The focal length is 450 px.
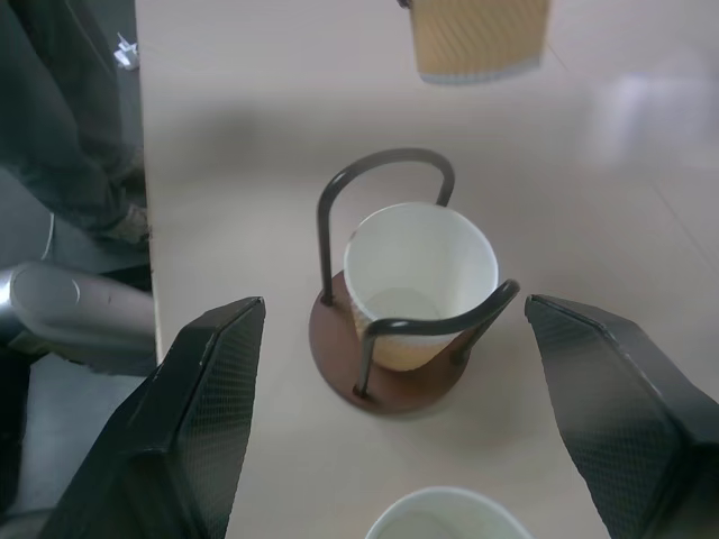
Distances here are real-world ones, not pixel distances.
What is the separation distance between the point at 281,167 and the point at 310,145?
3.3 cm

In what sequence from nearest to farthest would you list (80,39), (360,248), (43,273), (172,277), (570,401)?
(570,401) < (360,248) < (172,277) < (43,273) < (80,39)

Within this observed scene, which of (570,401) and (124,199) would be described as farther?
(124,199)

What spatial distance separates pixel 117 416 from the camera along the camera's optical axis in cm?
6.2

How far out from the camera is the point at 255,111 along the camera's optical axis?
38.8 centimetres

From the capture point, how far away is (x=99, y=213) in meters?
1.061

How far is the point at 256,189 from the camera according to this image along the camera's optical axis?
0.350 m

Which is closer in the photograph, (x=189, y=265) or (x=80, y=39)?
(x=189, y=265)

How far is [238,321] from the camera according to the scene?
0.085 m

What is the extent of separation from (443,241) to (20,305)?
36.2cm

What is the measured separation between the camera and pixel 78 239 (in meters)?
1.182

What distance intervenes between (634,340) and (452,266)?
17.8 cm

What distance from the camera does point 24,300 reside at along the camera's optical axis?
38.0 cm

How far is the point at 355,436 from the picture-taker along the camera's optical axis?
0.263m

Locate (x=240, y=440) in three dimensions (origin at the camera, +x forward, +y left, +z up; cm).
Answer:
(8.3, 2.1, -3.2)

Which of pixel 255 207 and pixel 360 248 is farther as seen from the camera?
pixel 255 207

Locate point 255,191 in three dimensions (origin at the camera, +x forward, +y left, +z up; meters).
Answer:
(0.349, 0.077, 0.061)

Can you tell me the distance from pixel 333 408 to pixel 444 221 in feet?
0.429

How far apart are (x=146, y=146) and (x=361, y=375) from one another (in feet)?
0.883

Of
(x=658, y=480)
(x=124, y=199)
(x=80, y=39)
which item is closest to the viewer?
(x=658, y=480)

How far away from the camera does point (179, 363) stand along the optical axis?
0.069m

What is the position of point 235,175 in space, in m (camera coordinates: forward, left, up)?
(0.357, 0.095, 0.075)

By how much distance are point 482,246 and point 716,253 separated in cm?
24.4
